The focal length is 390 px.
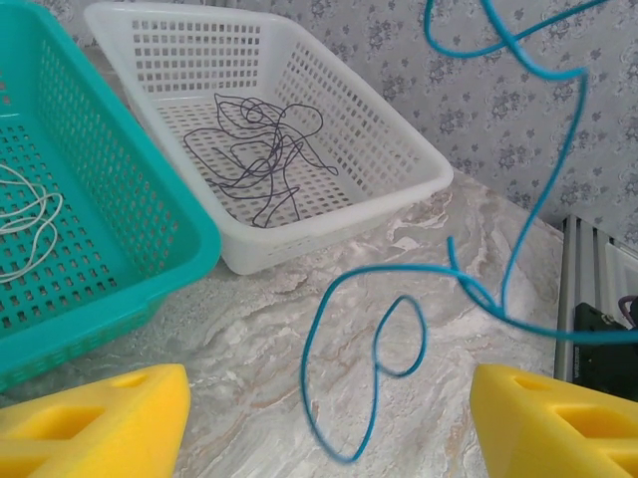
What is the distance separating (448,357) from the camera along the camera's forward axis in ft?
1.24

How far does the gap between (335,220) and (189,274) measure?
0.381 feet

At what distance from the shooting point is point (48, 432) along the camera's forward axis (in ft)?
0.22

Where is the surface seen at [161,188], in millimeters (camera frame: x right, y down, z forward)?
(-111, -35, 268)

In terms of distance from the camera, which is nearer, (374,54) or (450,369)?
(450,369)

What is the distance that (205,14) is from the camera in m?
0.47

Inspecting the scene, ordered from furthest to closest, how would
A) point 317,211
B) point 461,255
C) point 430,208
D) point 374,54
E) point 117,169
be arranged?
point 374,54 > point 430,208 > point 461,255 > point 317,211 > point 117,169

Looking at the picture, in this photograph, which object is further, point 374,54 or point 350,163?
point 374,54

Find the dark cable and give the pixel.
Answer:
(261,149)

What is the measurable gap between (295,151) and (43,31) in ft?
0.91

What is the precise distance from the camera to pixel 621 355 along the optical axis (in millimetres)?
384

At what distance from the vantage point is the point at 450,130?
0.67m

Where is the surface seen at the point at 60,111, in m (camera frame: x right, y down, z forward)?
(-0.244, -0.119, 0.358)

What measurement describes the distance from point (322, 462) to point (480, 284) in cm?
28.2

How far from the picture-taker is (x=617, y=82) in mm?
527

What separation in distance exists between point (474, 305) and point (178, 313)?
309mm

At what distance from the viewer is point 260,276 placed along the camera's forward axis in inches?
14.58

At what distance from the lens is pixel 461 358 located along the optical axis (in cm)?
38.3
